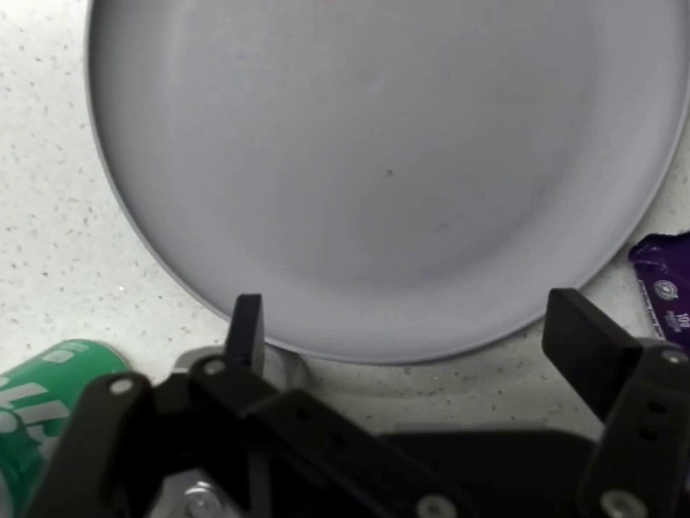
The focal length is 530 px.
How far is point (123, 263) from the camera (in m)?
0.270
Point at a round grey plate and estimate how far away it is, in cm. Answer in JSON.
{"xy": [389, 159], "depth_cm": 24.8}
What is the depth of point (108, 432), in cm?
9.5
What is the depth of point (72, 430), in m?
0.096
